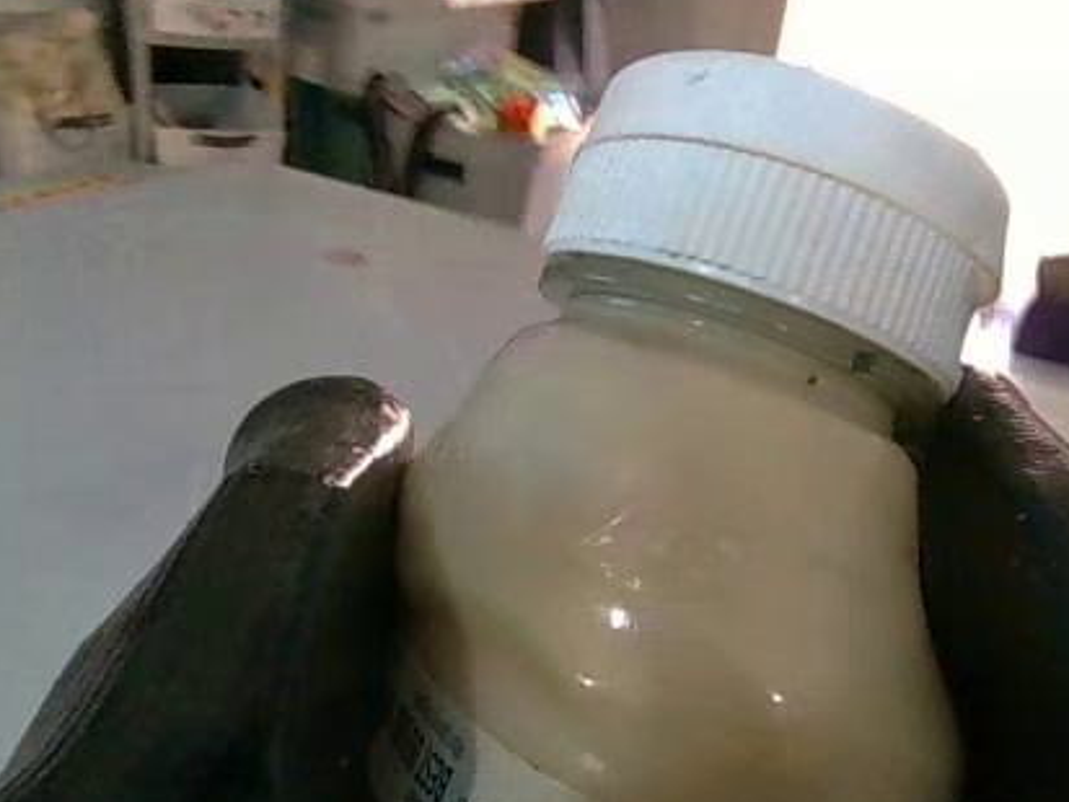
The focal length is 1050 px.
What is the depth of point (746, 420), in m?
0.071
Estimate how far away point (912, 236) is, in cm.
7.1
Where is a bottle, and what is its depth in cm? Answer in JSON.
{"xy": [666, 748], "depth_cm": 6.3}
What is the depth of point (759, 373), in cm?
7.2
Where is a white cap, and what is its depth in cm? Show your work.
Position in the image: (741, 172)
Opposite edges: (590, 131), (997, 275)
Size in pixels = √((997 − 590)² + (275 − 131)²) = 432 px
Physical size ≈ 3.2 cm
Depth = focal length × physical size ÷ size in pixels = 1050 × 3.2 ÷ 432 = 7.8 cm
